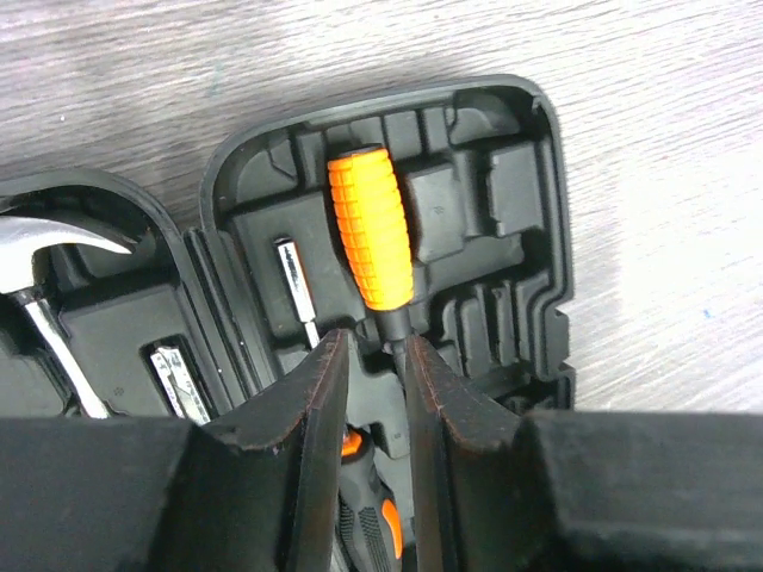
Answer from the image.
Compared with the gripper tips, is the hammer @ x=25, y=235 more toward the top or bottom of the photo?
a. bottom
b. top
b
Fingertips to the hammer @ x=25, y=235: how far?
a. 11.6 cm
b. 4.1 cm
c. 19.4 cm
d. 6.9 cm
a
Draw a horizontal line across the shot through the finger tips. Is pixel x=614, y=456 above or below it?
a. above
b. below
b
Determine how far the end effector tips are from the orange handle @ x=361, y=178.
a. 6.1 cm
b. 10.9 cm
a
